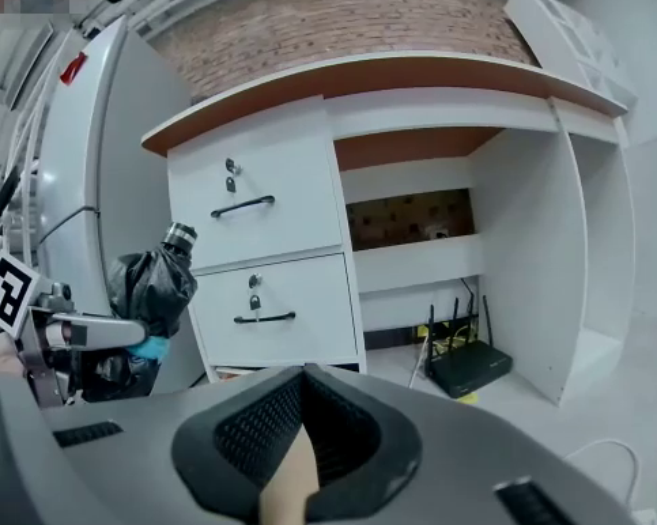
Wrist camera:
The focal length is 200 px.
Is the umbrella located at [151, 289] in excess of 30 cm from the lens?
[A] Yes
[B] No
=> B
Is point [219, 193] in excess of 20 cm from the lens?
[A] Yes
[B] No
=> A
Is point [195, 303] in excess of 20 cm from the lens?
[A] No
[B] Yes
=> B
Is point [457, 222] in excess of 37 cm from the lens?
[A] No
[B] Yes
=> B
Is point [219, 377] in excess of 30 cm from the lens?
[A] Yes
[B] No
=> A
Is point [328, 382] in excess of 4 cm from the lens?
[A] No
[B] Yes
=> B
